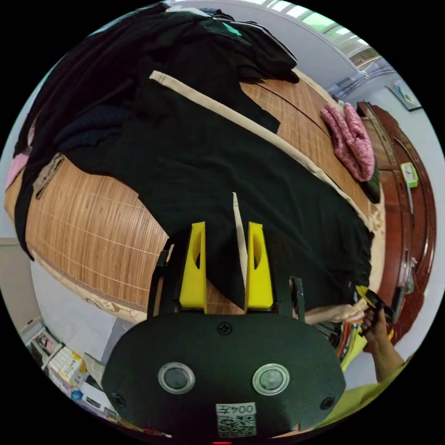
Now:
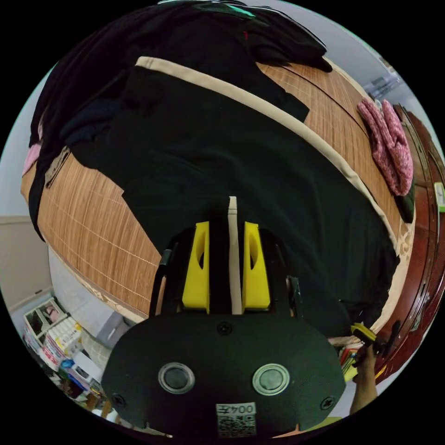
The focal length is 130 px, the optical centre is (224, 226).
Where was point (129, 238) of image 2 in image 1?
[144, 237]
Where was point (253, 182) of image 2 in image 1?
[245, 182]
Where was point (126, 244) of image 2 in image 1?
[141, 244]
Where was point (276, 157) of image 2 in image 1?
[259, 163]
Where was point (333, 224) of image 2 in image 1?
[307, 209]
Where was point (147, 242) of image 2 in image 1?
[163, 238]
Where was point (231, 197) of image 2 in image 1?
[233, 193]
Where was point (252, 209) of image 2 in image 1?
[246, 202]
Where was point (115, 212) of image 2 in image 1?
[127, 214]
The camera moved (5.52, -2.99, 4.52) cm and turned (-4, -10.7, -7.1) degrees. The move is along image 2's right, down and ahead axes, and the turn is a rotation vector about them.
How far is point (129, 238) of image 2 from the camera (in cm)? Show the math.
Match in image 1: (144, 237)
Lens distortion: too large to triangulate
Estimated depth ≈ 18.1 cm
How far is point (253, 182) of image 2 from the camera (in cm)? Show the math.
Match in image 1: (245, 182)
Lens distortion: small
With the camera's turn undone = (245, 182) rotated by (4, 10.7, 7.1) degrees = (278, 174)
Shift in x = 278 - 253 = 25 px
Pixels from centre = 278 - 224 = 54 px
Depth = (focal length · move right - pixels from centre · move ahead) / shift = (130 · 5.52 - 54 · 4.52) / 25 = (717.6 - 244.08) / 25 = 473.52 / 25 = 18.9 cm
